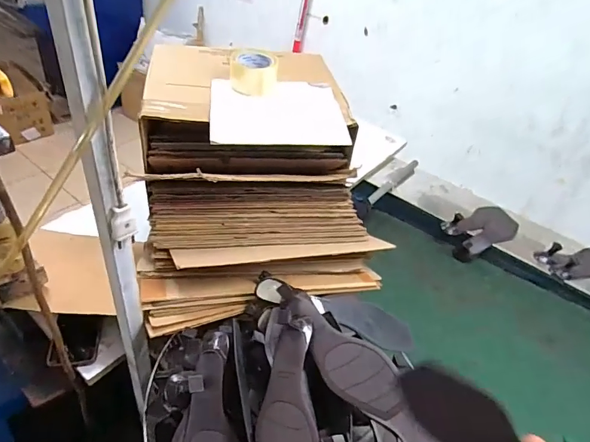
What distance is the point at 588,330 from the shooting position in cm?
95.3

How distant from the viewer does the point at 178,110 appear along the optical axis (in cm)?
83.3

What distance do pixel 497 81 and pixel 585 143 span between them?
424mm

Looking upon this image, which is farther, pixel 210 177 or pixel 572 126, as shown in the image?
pixel 572 126

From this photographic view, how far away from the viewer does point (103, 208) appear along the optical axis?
18.19 inches

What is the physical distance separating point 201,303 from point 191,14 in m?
2.400

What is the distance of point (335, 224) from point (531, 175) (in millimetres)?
1350

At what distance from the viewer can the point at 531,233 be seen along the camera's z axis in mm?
1135

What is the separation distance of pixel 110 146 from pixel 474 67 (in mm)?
1848

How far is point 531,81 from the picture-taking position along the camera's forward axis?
5.743 feet

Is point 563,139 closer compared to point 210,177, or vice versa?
point 210,177

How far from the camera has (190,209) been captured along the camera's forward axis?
0.785m

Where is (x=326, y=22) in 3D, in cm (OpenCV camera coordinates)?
(16.1, -103.6, 213.3)

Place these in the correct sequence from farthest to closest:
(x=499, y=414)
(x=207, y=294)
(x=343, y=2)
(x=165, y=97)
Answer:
(x=343, y=2), (x=165, y=97), (x=207, y=294), (x=499, y=414)

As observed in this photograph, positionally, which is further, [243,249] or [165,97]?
[165,97]

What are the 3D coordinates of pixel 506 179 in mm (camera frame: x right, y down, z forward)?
(934, -185, 1885)

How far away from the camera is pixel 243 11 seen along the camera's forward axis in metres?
2.466

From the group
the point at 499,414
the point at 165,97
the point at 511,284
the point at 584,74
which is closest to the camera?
the point at 499,414

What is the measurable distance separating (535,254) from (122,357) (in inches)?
39.84

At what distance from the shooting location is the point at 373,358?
1.776 ft

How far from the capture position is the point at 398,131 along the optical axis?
6.962ft

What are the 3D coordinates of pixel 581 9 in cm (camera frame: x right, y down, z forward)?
(106.9, -79.4, 161.0)

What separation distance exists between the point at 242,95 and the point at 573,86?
1.472 meters
